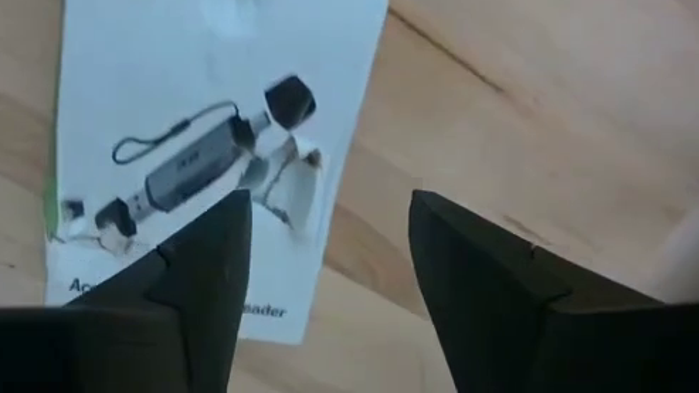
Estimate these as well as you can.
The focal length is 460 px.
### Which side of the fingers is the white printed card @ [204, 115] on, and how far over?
About 3.6 cm to the left.

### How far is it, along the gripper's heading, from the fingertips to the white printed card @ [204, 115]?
Estimated 2.9 cm.

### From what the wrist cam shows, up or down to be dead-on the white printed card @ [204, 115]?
That's a move up.

